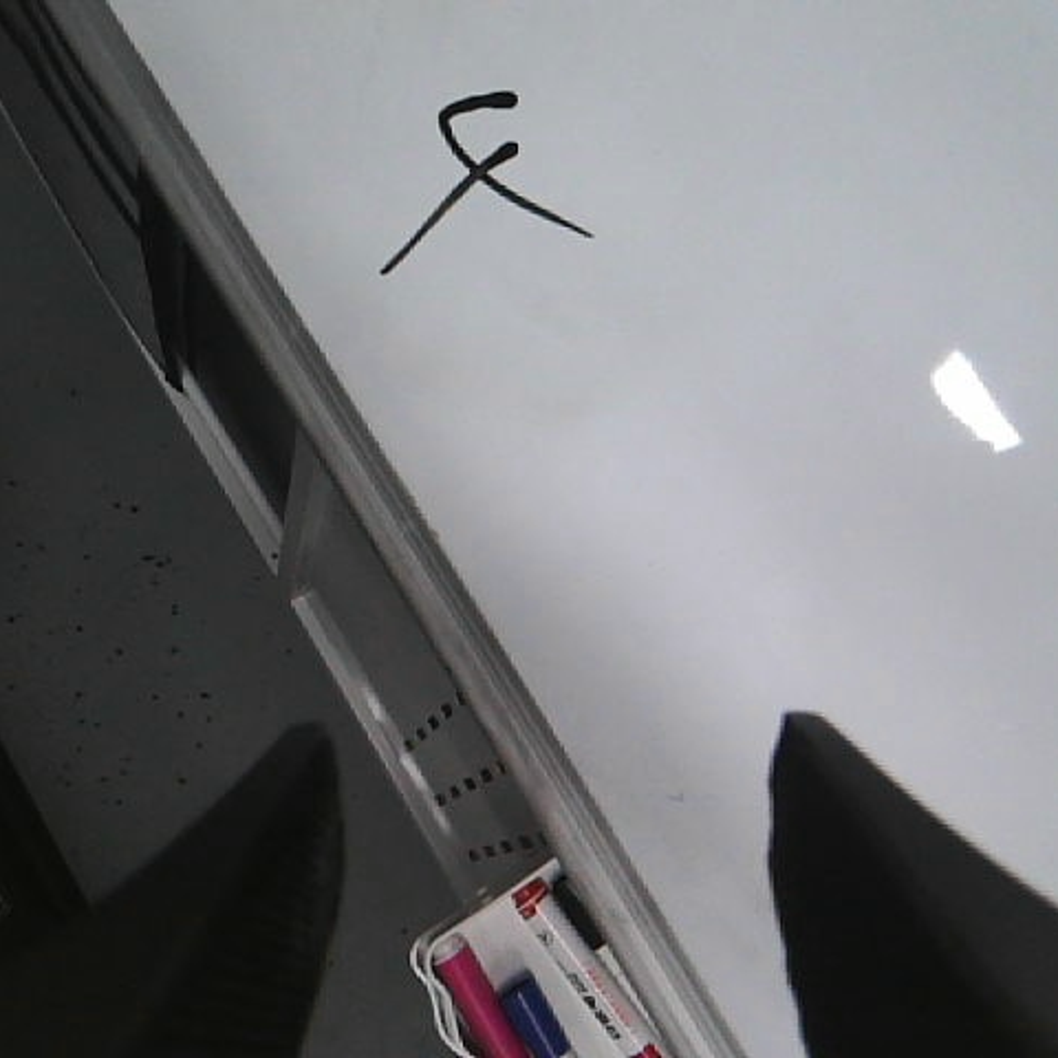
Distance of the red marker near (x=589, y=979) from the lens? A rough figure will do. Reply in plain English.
Looks like 0.44 m.

